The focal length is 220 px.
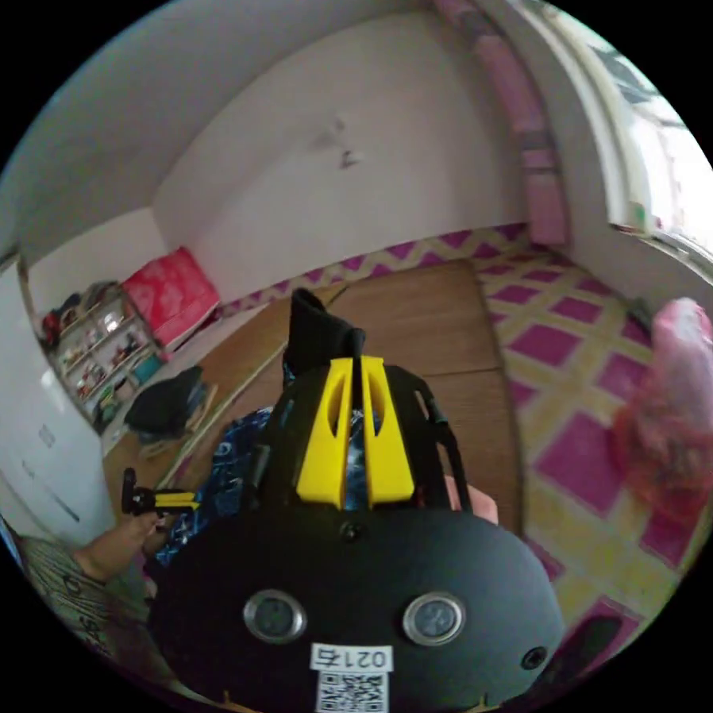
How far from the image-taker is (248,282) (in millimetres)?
2278

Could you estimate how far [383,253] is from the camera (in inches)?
62.89

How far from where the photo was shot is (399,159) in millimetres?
1159

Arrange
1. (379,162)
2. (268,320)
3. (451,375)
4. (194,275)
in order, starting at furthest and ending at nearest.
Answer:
1. (194,275)
2. (268,320)
3. (379,162)
4. (451,375)

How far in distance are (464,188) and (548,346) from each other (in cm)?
126.1

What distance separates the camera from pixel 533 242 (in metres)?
1.119

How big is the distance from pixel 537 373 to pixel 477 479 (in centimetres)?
31.5

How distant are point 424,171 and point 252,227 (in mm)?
1614

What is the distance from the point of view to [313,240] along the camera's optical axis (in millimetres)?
1740

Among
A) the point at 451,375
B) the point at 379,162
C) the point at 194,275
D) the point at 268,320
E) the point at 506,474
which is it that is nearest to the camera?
the point at 506,474

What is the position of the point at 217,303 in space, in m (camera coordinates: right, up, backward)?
(-1.816, 0.688, -2.579)

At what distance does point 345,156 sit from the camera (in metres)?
1.242

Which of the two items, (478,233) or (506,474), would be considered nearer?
(506,474)

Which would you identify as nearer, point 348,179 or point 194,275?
point 348,179

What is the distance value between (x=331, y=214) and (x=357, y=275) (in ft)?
1.744

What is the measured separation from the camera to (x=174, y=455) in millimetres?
647

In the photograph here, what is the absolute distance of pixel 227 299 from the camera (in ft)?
8.451

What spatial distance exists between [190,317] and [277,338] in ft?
6.467

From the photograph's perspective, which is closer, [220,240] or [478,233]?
[478,233]

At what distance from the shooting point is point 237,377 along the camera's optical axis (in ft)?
3.277

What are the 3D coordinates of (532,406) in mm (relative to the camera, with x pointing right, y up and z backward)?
(372, -104, -383)

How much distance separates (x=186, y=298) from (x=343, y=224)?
7.090 feet

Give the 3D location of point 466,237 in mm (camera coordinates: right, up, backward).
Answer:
(747, 820, -1310)
